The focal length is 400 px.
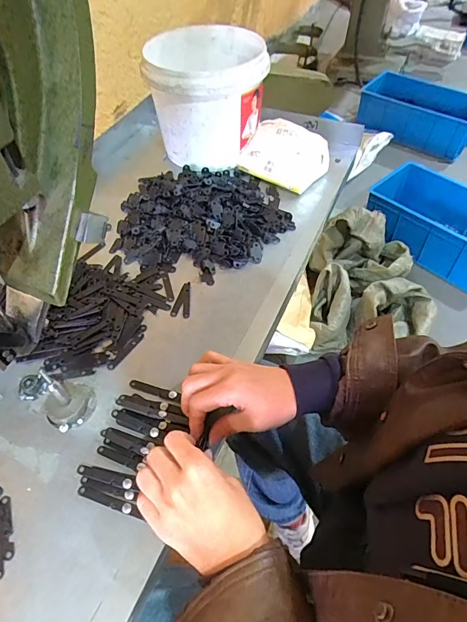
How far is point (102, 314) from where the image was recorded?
0.473 metres

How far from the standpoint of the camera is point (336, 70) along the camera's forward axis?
2.477m

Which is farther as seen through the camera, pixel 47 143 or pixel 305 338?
pixel 305 338

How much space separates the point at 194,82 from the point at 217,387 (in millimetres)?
422

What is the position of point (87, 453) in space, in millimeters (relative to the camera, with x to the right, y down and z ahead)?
(-138, 134, 380)

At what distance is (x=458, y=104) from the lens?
83.31 inches

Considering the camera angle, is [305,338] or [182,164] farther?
[305,338]

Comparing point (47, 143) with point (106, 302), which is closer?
point (47, 143)

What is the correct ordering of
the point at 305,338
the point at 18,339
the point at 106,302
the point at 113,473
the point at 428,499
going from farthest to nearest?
the point at 305,338 → the point at 106,302 → the point at 113,473 → the point at 18,339 → the point at 428,499

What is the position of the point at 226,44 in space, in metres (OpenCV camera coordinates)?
(-0.011, -0.432, 0.653)

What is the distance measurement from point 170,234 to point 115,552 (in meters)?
0.375

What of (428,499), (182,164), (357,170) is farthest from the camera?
(357,170)

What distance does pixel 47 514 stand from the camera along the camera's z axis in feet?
1.145

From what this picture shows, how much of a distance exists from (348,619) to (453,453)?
0.347ft

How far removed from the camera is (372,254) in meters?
1.490

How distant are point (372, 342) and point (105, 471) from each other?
0.276 metres

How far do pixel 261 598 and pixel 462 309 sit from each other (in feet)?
5.040

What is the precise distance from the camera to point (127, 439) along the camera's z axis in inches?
15.13

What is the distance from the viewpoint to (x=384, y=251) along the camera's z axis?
1.478 meters

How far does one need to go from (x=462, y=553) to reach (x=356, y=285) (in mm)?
1383

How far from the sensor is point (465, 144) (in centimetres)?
207.9

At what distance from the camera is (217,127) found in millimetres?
601

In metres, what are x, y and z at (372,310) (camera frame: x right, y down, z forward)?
(0.432, -0.001, 1.252)
